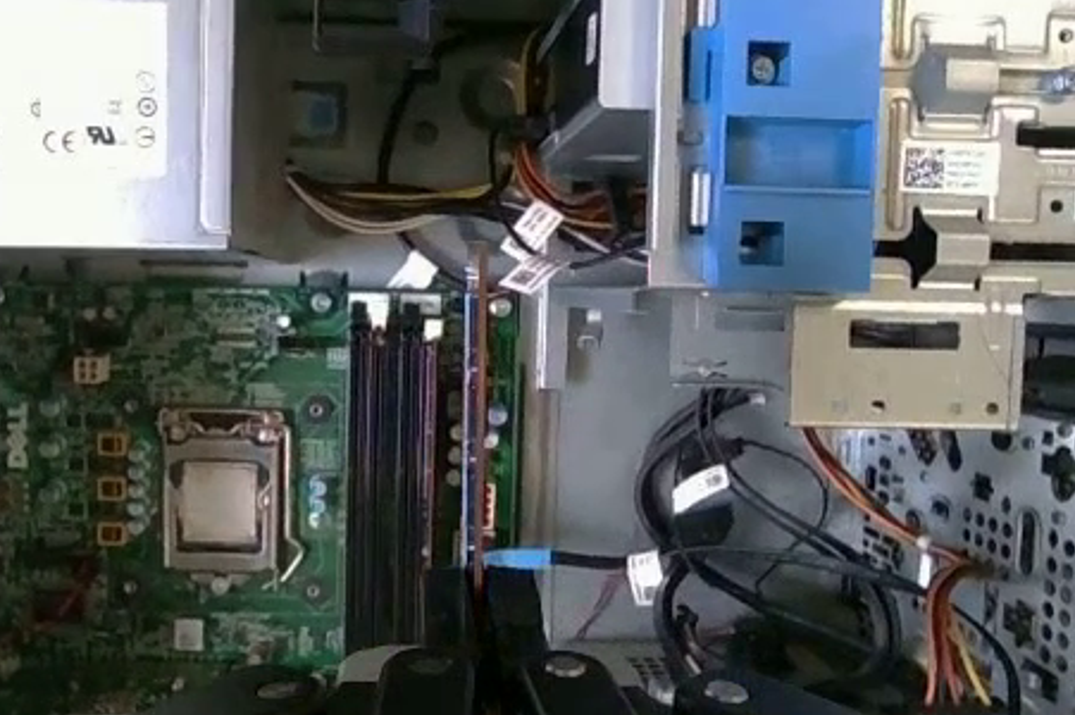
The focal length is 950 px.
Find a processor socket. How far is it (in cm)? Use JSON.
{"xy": [225, 454], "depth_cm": 38.0}
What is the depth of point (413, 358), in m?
0.374
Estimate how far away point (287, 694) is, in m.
0.109
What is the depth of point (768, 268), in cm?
22.8
